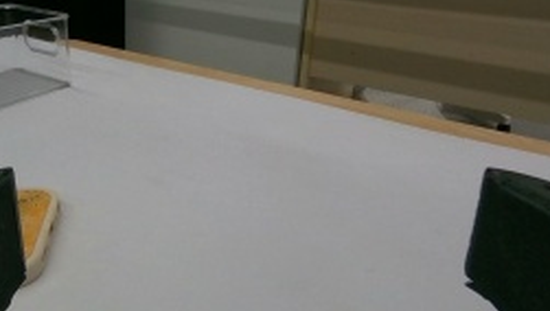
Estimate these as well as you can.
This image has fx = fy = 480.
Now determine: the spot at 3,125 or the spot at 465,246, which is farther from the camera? spot at 3,125
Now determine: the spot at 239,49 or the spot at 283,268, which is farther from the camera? spot at 239,49
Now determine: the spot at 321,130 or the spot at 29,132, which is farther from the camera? spot at 321,130
